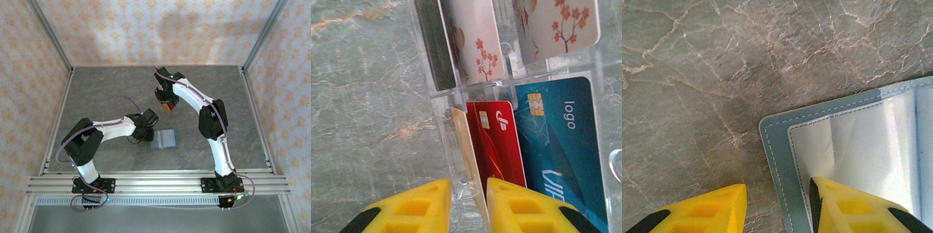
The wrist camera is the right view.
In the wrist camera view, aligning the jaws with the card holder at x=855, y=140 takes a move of 3.9 cm right and 1.9 cm up.
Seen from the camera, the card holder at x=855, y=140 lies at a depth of 9.6 cm.
